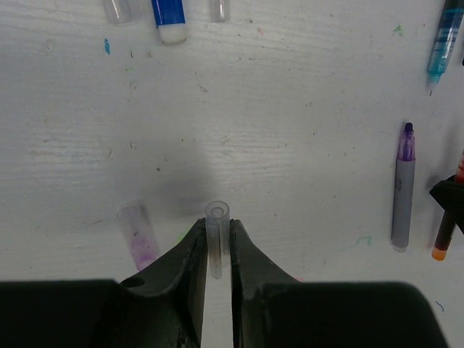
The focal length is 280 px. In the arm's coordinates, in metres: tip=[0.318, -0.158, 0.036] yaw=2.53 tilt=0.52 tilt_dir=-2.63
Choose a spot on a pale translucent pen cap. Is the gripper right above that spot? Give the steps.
Pale translucent pen cap: pixel (221, 217)
Spot straight below the gripper: (221, 223)
Offset right in the image ≈ -0.001 m
Offset up in the image ≈ 0.004 m
Image right, in the arm's axes = (cos(yaw), sin(yaw)) = (cos(2.53), sin(2.53)) = (-0.819, 0.574)
Image up, in the arm's axes = (-sin(yaw), cos(yaw)) = (-0.574, -0.819)
Move = offset right * image right + offset up * image up = -0.001 * (-0.819, 0.574) + 0.004 * (-0.574, -0.819) = (-0.001, -0.004) m
New position = tip + move = (0.318, -0.158) + (-0.001, -0.004) = (0.317, -0.162) m
Distance to move = sqrt((-0.001)^2 + (-0.004)^2) = 0.004 m
Lined up (within 0.02 m)? 0.004 < 0.02, so yes
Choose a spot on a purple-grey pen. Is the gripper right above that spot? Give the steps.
Purple-grey pen: pixel (407, 155)
Spot straight below the gripper: (221, 223)
Offset right in the image ≈ 0.132 m
Offset up in the image ≈ 0.022 m
Image right, in the arm's axes = (cos(yaw), sin(yaw)) = (cos(2.53), sin(2.53)) = (-0.819, 0.574)
Image up, in the arm's axes = (-sin(yaw), cos(yaw)) = (-0.574, -0.819)
Move = offset right * image right + offset up * image up = 0.132 * (-0.819, 0.574) + 0.022 * (-0.574, -0.819) = (-0.121, 0.058) m
New position = tip + move = (0.318, -0.158) + (-0.121, 0.058) = (0.197, -0.100) m
Distance to move = sqrt((-0.121)^2 + 0.058^2) = 0.134 m
Lined up (within 0.02 m)? 0.134 >= 0.02, so no
